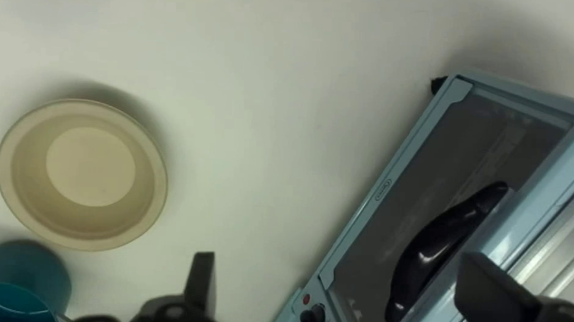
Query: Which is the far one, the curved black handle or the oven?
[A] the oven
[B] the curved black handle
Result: A
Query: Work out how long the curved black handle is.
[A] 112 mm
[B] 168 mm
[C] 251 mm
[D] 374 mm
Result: A
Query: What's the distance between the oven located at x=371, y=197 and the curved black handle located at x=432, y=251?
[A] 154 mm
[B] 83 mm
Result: A
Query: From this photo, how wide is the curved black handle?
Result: 29 mm.
